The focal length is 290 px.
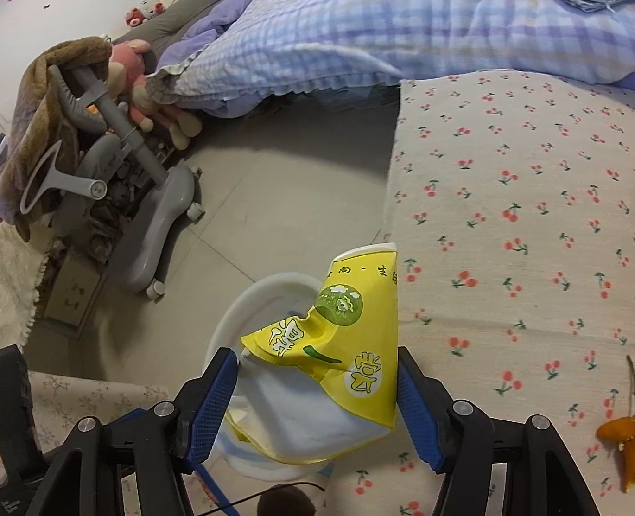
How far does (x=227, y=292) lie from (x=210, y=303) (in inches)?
2.64

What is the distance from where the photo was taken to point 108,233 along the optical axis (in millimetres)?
1260

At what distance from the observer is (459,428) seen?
6.2cm

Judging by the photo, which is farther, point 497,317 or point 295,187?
point 295,187

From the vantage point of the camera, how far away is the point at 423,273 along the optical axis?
19.9 cm

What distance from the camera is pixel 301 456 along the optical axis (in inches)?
4.29

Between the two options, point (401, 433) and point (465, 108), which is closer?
point (401, 433)

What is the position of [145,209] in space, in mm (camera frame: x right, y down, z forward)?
(-747, -226, 1080)

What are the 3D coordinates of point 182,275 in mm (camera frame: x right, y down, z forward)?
(-455, 52, 894)

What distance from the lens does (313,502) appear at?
396 millimetres

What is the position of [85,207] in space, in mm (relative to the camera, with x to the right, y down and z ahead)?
(-732, -177, 679)

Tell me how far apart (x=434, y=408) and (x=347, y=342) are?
0.035 meters

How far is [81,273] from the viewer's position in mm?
1174

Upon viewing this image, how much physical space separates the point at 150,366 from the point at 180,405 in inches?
36.41

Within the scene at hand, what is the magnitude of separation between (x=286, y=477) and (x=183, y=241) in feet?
3.203

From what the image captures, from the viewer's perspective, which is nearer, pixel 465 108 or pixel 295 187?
pixel 465 108

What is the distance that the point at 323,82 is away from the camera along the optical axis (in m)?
0.562

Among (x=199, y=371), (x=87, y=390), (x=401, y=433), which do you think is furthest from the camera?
(x=199, y=371)

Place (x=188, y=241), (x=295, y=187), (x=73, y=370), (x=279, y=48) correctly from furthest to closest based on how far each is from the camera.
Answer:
1. (x=73, y=370)
2. (x=188, y=241)
3. (x=295, y=187)
4. (x=279, y=48)

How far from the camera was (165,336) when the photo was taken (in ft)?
2.623

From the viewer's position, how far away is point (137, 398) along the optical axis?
18.30 inches

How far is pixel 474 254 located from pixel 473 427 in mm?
149

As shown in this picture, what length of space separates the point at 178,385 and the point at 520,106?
3.041ft
